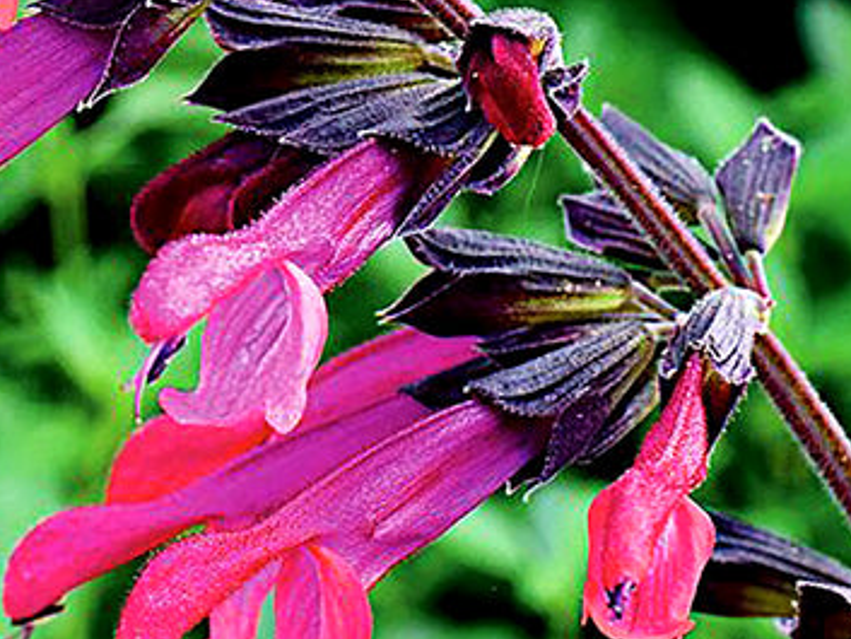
the dark flower sepal at <505, 283> width, estimated:
6 millimetres
